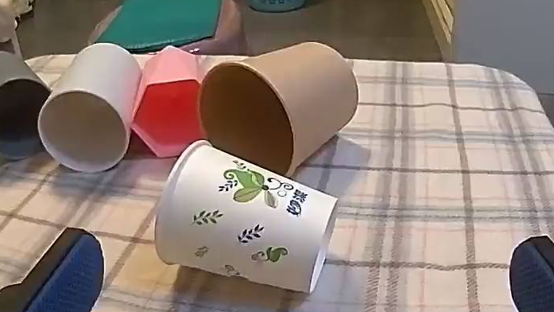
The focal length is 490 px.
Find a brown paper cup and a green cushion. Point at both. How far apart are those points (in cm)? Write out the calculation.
Brown paper cup: pixel (298, 84), depth ≈ 31.1 cm
Green cushion: pixel (170, 16), depth ≈ 78.9 cm
Difference in the image plane ≈ 25.6 cm
Depth difference = 78.9 - 31.1 = 47.8 cm
Total distance = sqrt(difference in the image plane^2 + depth difference^2) = sqrt(25.6^2 + 47.8^2) = 54.2 cm
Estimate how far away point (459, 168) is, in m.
0.34
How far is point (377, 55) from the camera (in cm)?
181.6
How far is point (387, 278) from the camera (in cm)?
25.7
